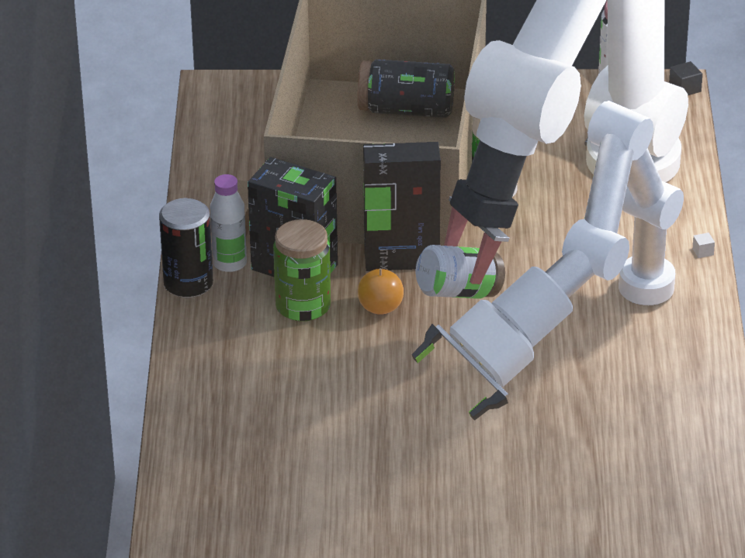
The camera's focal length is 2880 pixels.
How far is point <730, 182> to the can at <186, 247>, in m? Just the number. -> 1.86
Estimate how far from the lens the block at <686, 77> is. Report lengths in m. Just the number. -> 4.14
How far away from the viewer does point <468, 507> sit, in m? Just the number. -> 3.49
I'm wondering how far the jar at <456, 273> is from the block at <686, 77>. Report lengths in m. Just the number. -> 0.68
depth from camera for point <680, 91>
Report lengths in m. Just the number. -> 3.95
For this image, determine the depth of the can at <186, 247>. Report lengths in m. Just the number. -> 3.75
